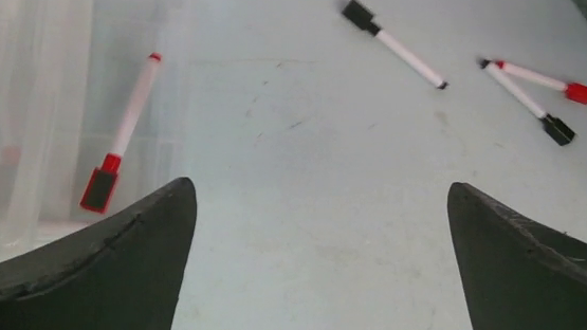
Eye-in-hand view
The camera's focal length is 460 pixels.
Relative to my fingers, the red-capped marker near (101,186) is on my left.
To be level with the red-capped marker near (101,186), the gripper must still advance sixty-one millimetres.
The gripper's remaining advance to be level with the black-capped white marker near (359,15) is two hundred twenty-four millimetres.
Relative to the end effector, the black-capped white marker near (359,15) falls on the right.
